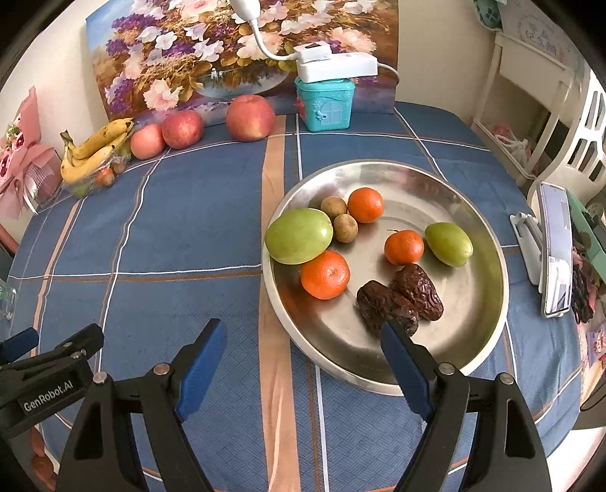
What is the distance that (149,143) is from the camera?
11.99 inches

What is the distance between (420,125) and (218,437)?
0.53 meters

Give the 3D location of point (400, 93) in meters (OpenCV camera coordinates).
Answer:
(0.218, -0.367, 0.381)

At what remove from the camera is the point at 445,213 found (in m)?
0.22

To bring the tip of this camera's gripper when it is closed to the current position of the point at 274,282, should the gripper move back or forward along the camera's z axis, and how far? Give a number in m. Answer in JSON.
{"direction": "forward", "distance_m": 0.040}

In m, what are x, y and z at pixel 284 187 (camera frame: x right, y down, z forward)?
(-0.020, -0.081, 0.251)

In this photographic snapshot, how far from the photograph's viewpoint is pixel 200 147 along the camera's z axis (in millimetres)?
320

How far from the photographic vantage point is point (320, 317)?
0.18 meters

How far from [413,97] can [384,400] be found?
0.56 metres

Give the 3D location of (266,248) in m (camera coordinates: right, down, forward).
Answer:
(-0.028, -0.009, 0.182)

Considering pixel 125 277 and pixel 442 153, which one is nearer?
pixel 125 277

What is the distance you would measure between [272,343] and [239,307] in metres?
0.04

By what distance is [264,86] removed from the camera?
0.32m

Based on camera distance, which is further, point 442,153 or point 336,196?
point 442,153

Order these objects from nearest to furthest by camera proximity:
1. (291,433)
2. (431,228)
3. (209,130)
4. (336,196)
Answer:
1. (291,433)
2. (431,228)
3. (336,196)
4. (209,130)

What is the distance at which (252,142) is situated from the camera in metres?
0.31

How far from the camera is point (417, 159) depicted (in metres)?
0.28

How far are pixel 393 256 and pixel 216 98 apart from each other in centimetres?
39.1

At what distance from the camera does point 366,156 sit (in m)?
0.28

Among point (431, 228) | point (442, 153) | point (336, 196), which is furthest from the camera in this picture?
point (442, 153)

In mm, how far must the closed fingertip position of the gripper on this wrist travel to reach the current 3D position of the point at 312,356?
29

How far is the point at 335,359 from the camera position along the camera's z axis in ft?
0.47

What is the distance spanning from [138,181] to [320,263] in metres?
0.33

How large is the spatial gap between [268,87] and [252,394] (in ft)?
1.42

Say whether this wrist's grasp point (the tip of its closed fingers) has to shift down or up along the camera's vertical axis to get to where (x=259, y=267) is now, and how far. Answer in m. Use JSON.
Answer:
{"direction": "up", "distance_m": 0.030}

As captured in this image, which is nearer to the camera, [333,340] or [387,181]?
[333,340]

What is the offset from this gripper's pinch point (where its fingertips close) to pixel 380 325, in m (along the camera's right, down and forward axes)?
(0.056, 0.011, 0.028)
